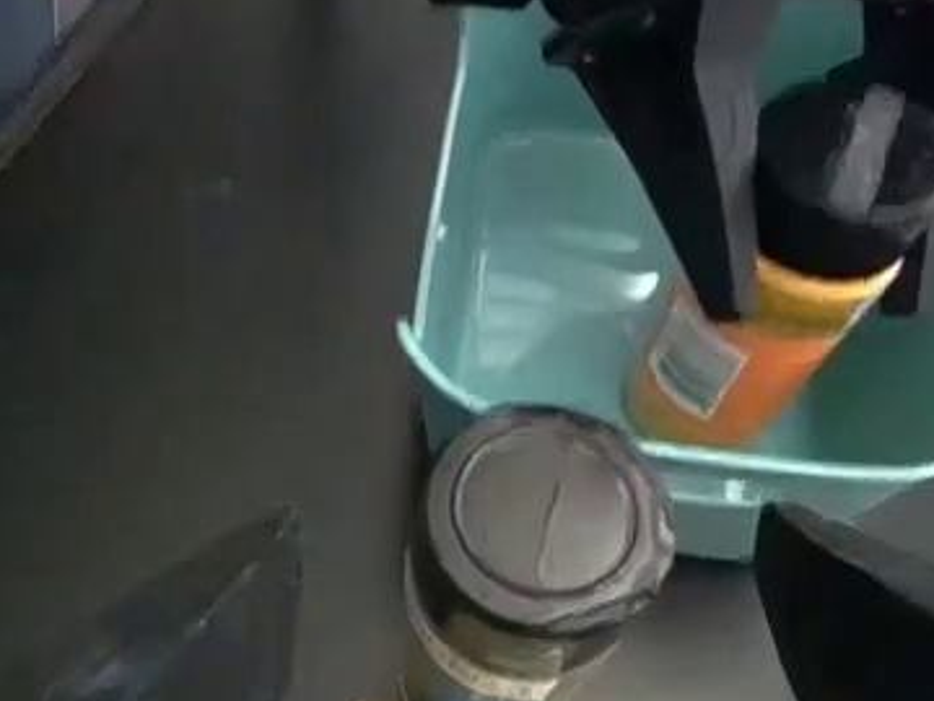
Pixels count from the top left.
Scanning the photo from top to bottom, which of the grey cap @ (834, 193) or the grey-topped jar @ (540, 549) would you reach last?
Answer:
the grey-topped jar
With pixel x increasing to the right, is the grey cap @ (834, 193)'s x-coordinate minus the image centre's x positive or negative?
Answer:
positive
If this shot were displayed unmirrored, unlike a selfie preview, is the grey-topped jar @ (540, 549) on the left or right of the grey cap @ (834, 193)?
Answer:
left
